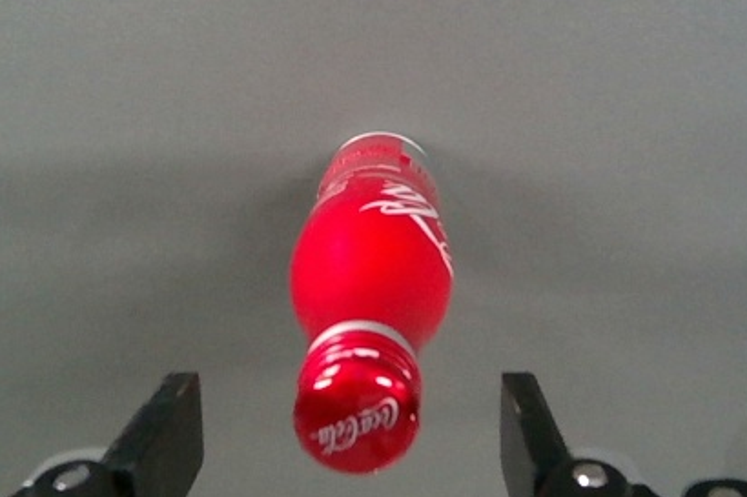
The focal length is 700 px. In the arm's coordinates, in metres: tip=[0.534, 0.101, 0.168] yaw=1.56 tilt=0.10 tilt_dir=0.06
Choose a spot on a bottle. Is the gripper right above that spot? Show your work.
Bottle: at (370, 257)
Spot straight below the gripper: (341, 400)
Gap right in the image ≈ 0.007 m
Gap up in the image ≈ 0.020 m
Image right, in the arm's axes = (cos(yaw), sin(yaw)) = (cos(1.56), sin(1.56)) = (0.011, 1.000)
Image up, in the arm's axes = (-sin(yaw), cos(yaw)) = (-1.000, 0.011)
Move = gap right * image right + gap up * image up = 0.007 * (0.011, 1.000) + 0.020 * (-1.000, 0.011) = (-0.020, 0.007) m
Goal = tip + move = (0.534, 0.101) + (-0.020, 0.007) = (0.514, 0.108) m
Distance to move = sqrt((-0.020)^2 + 0.007^2) = 0.021 m
Lined up (within 0.02 m)? 0.021 >= 0.02, so no
